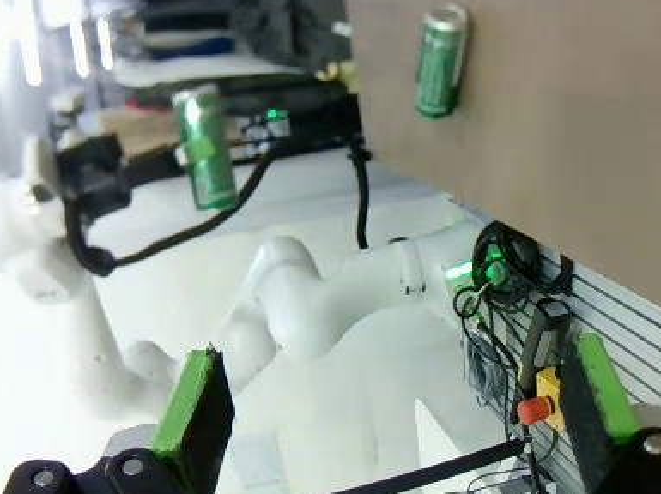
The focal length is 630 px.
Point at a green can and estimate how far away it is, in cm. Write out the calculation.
Pixel: (198, 107)
Endpoints: (185, 153), (227, 144)
Size in pixels = √((227 - 185)² + (153 - 144)²) = 43 px
True size ≈ 5.0 cm
Depth = focal length × true size / size in pixels = 630 × 5.0 / 43 = 73.3 cm
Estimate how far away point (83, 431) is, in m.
1.779
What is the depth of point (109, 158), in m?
0.678
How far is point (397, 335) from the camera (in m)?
1.933
